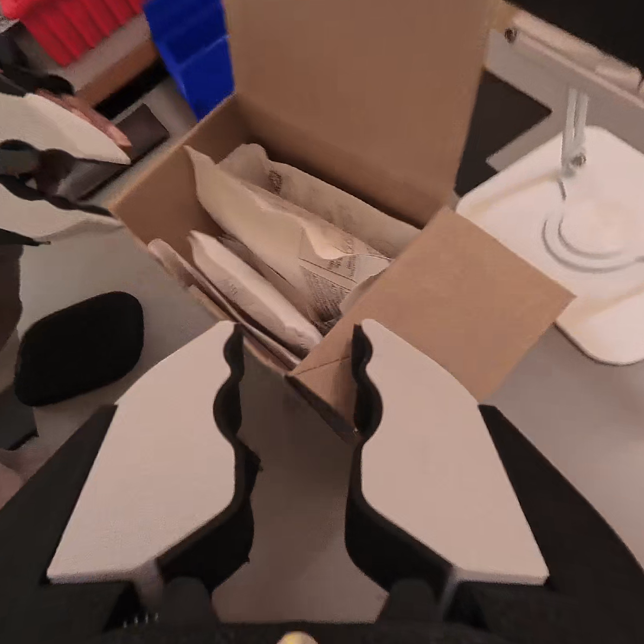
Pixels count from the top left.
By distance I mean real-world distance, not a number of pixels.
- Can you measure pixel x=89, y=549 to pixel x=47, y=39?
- 0.922 meters
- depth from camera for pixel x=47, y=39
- 0.723 meters
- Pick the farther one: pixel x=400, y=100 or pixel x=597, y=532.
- Pixel x=400, y=100
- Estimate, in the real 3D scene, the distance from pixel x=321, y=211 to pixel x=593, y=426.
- 0.290 meters
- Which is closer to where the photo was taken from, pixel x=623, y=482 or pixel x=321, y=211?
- Pixel x=321, y=211
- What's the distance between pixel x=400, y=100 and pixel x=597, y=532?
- 0.151 meters
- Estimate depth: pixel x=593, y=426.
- 0.354 meters
